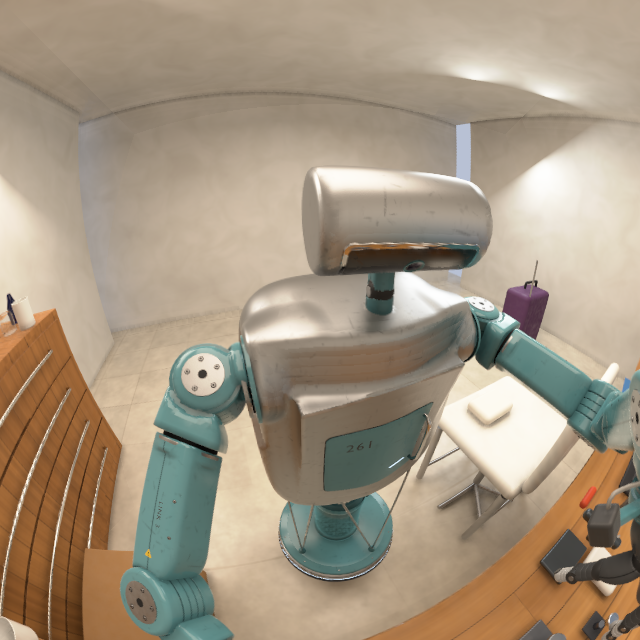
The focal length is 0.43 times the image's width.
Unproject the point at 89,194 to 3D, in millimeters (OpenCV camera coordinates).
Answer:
(-2648, -1442, 2134)

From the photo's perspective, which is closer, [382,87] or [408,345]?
[408,345]

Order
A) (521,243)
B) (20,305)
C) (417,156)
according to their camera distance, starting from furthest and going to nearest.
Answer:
(417,156)
(521,243)
(20,305)

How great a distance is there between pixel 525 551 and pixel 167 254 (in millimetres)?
3574

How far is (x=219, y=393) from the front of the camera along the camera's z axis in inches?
11.64

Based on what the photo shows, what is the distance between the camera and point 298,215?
3.169 metres

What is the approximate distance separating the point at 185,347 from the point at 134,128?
8.427ft

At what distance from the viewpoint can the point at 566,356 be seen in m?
2.155

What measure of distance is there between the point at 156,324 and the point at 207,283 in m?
0.870

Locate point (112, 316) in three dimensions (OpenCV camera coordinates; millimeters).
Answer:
(-2641, -45, 2807)

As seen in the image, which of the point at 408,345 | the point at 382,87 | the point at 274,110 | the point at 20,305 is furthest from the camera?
the point at 274,110

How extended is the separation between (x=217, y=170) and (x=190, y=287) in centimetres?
142.1

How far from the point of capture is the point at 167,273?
289.3 cm

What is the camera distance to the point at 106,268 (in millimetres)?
2564

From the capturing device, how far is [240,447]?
151.3 cm

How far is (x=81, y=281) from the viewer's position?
197.0 cm

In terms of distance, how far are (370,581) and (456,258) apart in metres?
1.298

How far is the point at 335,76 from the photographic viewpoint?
202.8 centimetres

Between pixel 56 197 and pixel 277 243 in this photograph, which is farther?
pixel 277 243

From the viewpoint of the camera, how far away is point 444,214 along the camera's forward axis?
234 millimetres

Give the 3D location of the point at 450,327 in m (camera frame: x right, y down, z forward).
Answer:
(0.200, 0.012, 0.390)

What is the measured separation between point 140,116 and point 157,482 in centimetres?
352.3

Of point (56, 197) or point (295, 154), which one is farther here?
point (295, 154)
